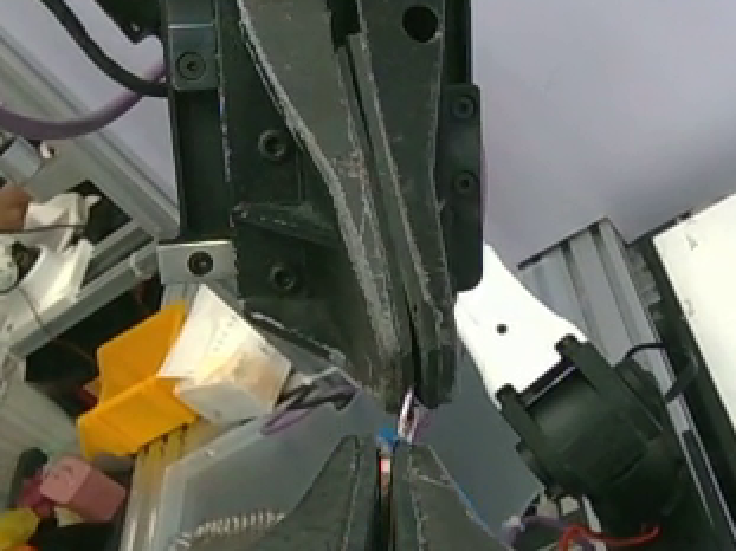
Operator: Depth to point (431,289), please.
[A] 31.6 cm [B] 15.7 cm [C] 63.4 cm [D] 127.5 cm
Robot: [B]
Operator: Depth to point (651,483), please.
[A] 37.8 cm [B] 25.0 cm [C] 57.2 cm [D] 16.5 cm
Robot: [C]
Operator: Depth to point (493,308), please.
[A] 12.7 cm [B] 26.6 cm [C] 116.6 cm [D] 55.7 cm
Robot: [D]
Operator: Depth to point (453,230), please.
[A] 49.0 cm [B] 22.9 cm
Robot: [B]
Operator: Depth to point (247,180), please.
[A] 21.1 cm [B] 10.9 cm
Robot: [A]
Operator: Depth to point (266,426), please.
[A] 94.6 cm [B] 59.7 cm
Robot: [A]
